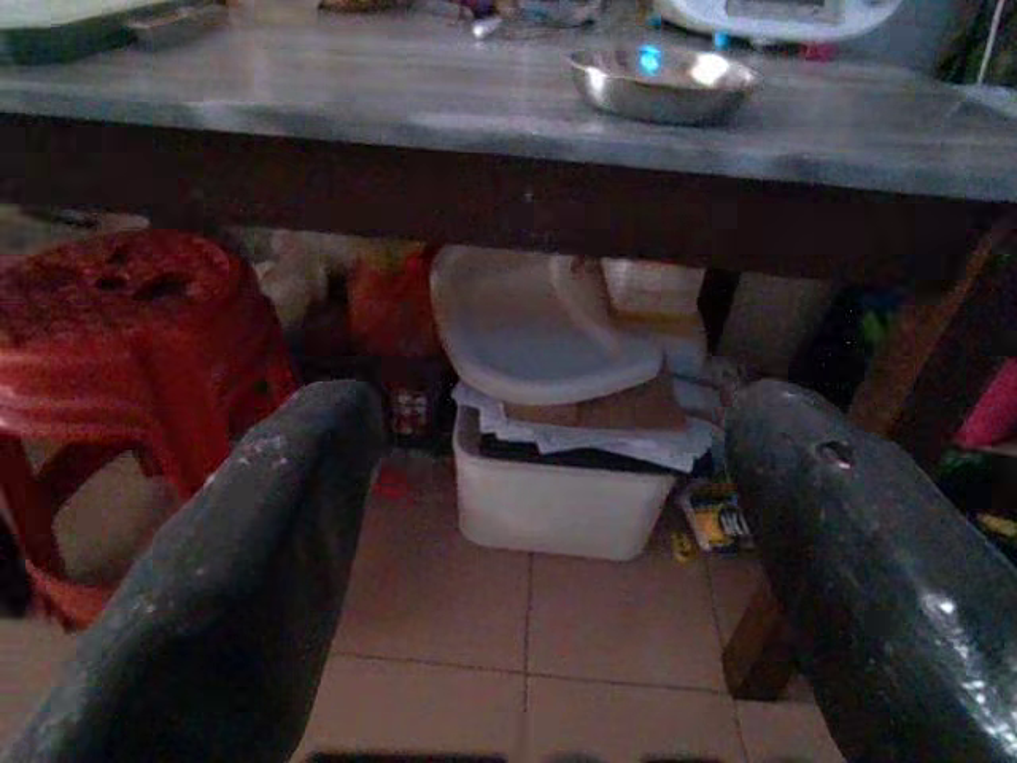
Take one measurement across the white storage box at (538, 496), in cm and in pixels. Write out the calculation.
Real size ≈ 29.6 cm
Edge pixels: (457, 470), (648, 533)
Apparent size = √((648 - 457)² + (533 - 470)²) = 201 px
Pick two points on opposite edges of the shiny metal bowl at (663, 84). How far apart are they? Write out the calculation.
Real size ≈ 11.2 cm
Edge pixels: (572, 72), (745, 95)
Apparent size = √((745 - 572)² + (95 - 72)²) = 175 px
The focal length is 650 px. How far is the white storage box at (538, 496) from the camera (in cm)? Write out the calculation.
Distance = focal length · real size / apparent size = 650 · 29.6 / 201 = 95.7 cm
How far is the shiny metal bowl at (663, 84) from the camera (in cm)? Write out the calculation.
Distance = focal length · real size / apparent size = 650 · 11.2 / 175 = 41.6 cm
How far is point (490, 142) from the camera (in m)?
0.386
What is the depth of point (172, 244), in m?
0.737
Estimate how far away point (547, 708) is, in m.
0.819
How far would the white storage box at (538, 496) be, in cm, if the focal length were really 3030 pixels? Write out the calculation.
Distance = focal length · real size / apparent size = 3030 · 29.6 / 201 = 446.2 cm
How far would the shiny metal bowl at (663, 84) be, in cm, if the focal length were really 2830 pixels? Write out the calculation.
Distance = focal length · real size / apparent size = 2830 · 11.2 / 175 = 181.1 cm
